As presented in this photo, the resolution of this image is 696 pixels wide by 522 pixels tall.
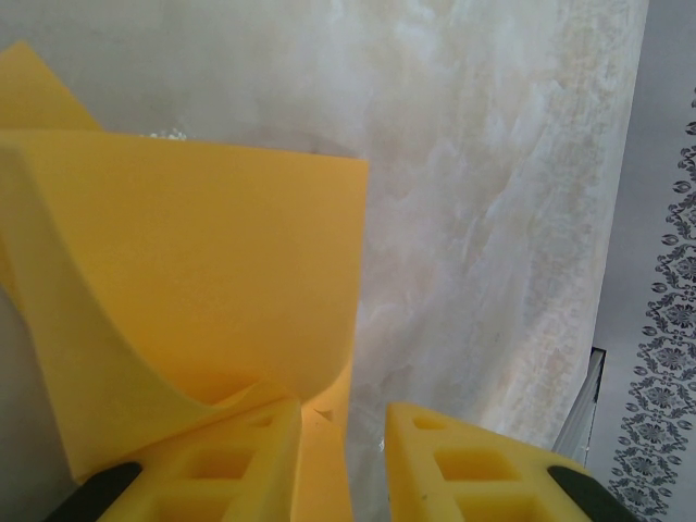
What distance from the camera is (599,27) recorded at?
243 millimetres

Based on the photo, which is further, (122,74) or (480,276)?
(480,276)

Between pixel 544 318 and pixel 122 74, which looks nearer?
pixel 122 74

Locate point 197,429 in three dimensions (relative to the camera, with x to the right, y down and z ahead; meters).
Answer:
(-0.025, 0.029, 0.075)

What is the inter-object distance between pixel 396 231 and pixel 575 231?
230 millimetres

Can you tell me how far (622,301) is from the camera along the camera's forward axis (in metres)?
0.53

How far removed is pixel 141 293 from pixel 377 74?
0.07 metres

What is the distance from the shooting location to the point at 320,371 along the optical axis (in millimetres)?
104

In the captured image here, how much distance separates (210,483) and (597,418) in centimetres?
70.0

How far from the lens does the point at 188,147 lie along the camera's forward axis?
6.8 cm

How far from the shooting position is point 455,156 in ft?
0.46

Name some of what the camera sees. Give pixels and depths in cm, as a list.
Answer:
- paper (219, 273): 7.7 cm

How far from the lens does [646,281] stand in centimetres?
50.4

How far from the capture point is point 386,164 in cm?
11.1

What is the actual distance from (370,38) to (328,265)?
53mm

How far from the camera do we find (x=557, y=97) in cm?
20.9

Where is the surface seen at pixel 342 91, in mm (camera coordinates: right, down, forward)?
(0, -38, 93)

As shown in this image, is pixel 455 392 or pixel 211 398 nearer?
pixel 211 398
